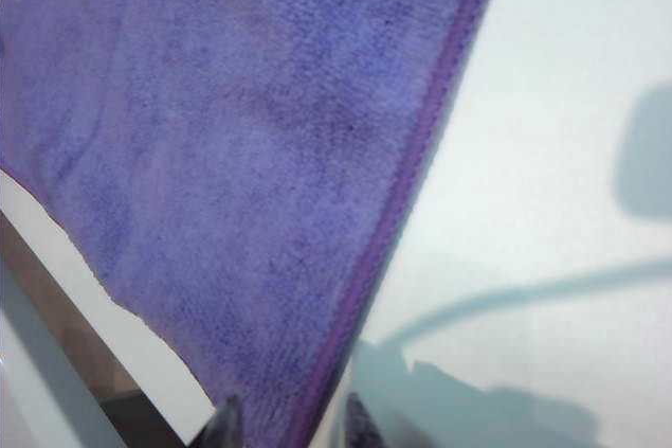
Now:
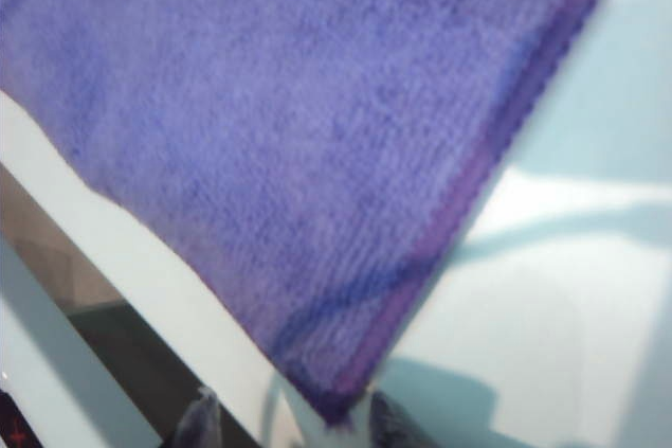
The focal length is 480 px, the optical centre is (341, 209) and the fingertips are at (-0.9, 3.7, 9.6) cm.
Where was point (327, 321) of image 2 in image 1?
[267, 403]
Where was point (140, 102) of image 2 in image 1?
[152, 239]
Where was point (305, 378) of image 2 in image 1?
out of view
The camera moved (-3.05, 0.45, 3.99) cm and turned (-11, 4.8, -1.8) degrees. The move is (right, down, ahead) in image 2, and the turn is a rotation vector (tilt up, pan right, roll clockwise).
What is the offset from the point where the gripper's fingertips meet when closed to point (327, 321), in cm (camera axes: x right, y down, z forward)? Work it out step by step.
Match in image 1: (267, 403)
Lens distortion: small
With the camera's turn undone = (267, 403) rotated by (11, -4.8, 1.8) degrees = (226, 302)
Disparity in x = 226 − 327 = -101 px
Pixels from centre = 226 − 341 = -115 px
Depth = (focal length × move right − pixels from centre × move ahead) ÷ disparity = (480 × (-3.05) − (-115) × 3.99) ÷ (-101) = (-1464 − (-458.85)) ÷ (-101) = -1005.15 ÷ (-101) = 10.0 cm
Right of the camera = (x − centre x) × depth ÷ focal length = (327 − 341) × 10.0 ÷ 480 = -0.3 cm
Down from the camera = (y − centre y) × depth ÷ focal length = (321 − 209) × 10.0 ÷ 480 = 2.3 cm
From the fingertips = (right, down, depth) − fingertips = (-0.3, 2.3, 10.0) − (-0.9, 3.7, 9.6) = (0.6, -1.4, 0.4) cm
Would the fingertips close on that exact spot? maybe
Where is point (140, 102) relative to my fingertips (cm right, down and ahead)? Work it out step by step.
Match in image 1: (152, 239)
Lens distortion: small
With the camera's turn undone = (152, 239) rotated by (11, -4.8, 1.8) degrees = (103, 139)
Disparity in x = 103 − 140 = -37 px
Pixels from centre = 103 − 341 = -238 px
Depth = (focal length × move right − pixels from centre × move ahead) ÷ disparity = (480 × (-3.05) − (-238) × 3.99) ÷ (-37) = (-1464 − (-949.62)) ÷ (-37) = -514.38 ÷ (-37) = 13.9 cm
Right of the camera = (x − centre x) × depth ÷ focal length = (140 − 341) × 13.9 ÷ 480 = -5.8 cm
Down from the camera = (y − centre y) × depth ÷ focal length = (102 − 209) × 13.9 ÷ 480 = -3.1 cm
From the fingertips = (right, down, depth) − fingertips = (-5.8, -3.1, 13.9) − (-0.9, 3.7, 9.6) = (-4.9, -6.8, 4.3) cm
Would the fingertips close on that exact spot? no
